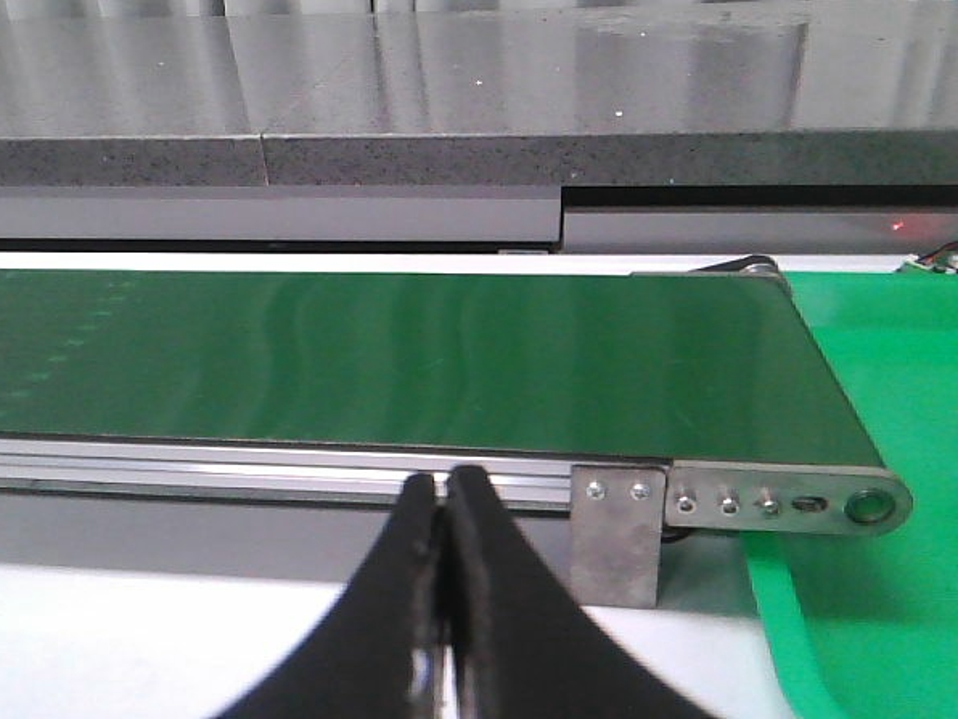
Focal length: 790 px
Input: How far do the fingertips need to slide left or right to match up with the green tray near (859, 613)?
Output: Right by 156 mm.
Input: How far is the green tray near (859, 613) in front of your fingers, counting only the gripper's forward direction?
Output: 149 mm.
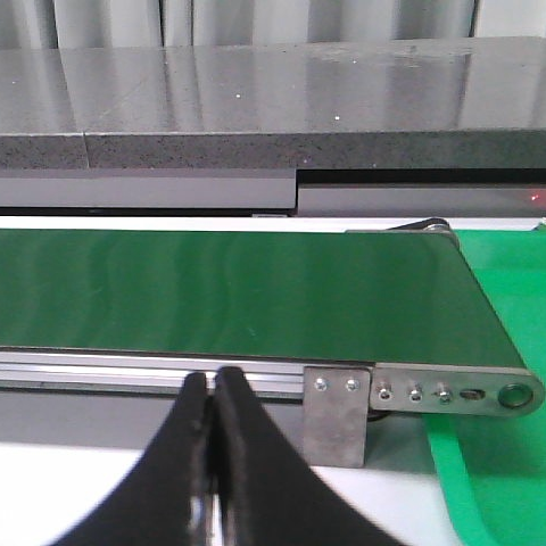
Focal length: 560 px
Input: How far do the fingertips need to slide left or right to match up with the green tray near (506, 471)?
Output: Right by 156 mm.
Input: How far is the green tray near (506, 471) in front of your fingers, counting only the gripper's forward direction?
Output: 149 mm.
